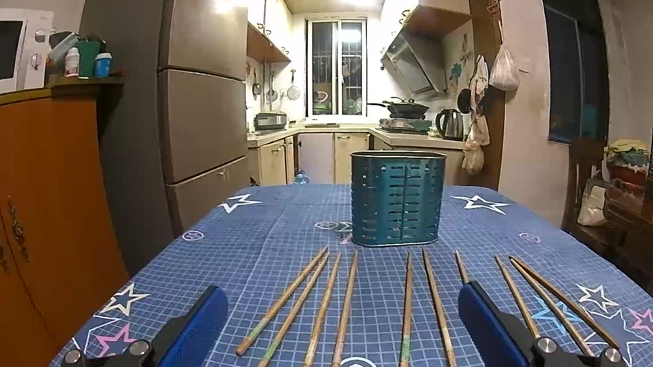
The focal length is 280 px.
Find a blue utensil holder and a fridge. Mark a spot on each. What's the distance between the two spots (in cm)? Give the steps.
Blue utensil holder: pixel (396, 186), depth ~ 40.3 cm
Fridge: pixel (164, 12), depth ~ 53.7 cm
Gap across the image ~ 82.5 cm
Depth gap = 53.7 - 40.3 = 13.4 cm
Straight-line distance = sqrt(gap across the image**2 + depth gap**2) = sqrt(82.5**2 + 13.4**2) = 83.6 cm
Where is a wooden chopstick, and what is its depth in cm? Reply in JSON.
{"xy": [292, 287], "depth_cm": 31.8}
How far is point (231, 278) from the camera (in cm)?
33.8
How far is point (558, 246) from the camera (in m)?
0.394
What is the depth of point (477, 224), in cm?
51.0
